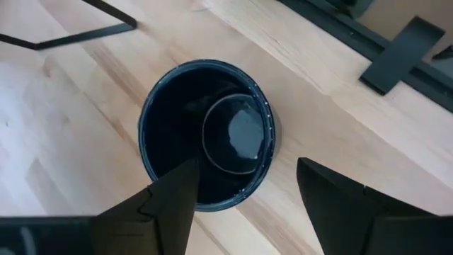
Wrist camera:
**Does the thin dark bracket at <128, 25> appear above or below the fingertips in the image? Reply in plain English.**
The thin dark bracket at <128, 25> appears above the fingertips in the image.

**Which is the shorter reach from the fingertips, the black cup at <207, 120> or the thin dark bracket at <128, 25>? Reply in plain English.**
The black cup is the nearer one.

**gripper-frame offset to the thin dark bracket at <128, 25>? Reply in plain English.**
Shift 5.5 inches to the left, 3.2 inches up and 8.7 inches forward.

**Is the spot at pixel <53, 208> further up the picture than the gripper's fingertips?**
No.

